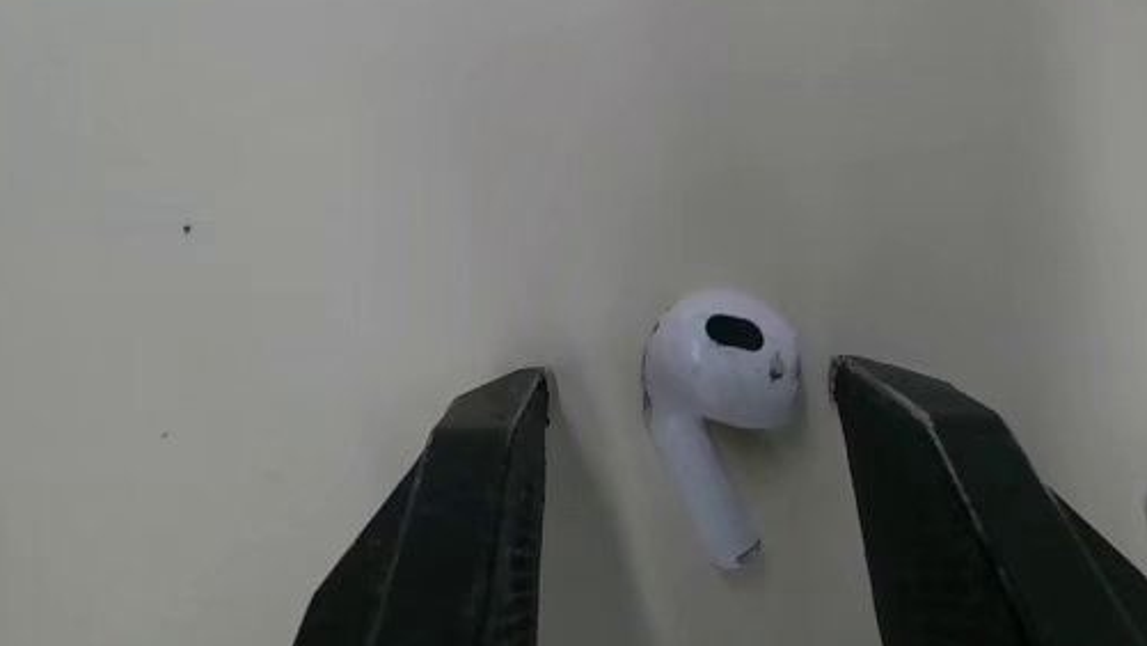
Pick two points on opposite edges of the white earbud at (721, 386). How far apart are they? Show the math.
True span ≈ 3.1 cm
Edge pixels: (721, 289), (721, 566)
Span in the image = 566 − 289 = 277 px
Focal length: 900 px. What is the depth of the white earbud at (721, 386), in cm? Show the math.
Distance = focal length × true span ÷ span in the image = 900 × 3.1 ÷ 277 = 10.1 cm
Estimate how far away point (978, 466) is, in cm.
7.0
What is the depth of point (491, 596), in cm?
6.4
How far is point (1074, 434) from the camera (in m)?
0.11
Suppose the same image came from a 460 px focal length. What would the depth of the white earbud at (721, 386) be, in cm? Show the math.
Distance = focal length × true span ÷ span in the image = 460 × 3.1 ÷ 277 = 5.1 cm
